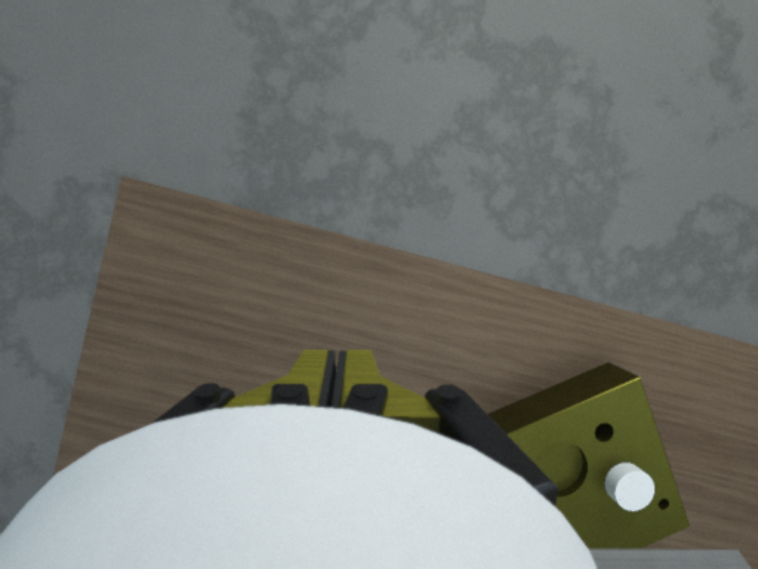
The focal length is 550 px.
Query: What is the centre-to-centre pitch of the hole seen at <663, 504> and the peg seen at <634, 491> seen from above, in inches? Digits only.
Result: 0.9
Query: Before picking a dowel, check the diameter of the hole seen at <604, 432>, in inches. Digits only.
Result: 0.3
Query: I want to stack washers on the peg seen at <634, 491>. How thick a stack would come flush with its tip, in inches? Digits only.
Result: 0.3
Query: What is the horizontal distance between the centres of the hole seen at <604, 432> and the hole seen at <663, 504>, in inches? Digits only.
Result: 1.8
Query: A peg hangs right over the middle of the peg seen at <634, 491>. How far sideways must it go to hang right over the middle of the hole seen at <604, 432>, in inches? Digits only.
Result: 1.0
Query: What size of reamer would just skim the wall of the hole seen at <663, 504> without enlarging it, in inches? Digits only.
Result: 0.2
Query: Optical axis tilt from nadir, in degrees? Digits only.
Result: 9
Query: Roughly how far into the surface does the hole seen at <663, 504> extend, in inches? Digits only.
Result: 0.2
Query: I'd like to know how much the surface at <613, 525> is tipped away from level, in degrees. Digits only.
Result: 0
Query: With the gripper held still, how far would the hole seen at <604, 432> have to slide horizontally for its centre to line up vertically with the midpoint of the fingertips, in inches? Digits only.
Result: 5.2
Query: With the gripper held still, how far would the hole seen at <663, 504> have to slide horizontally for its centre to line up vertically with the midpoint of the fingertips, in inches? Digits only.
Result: 6.8
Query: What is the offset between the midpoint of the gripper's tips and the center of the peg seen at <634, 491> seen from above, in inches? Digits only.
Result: 5.9
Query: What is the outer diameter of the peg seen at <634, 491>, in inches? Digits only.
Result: 0.7
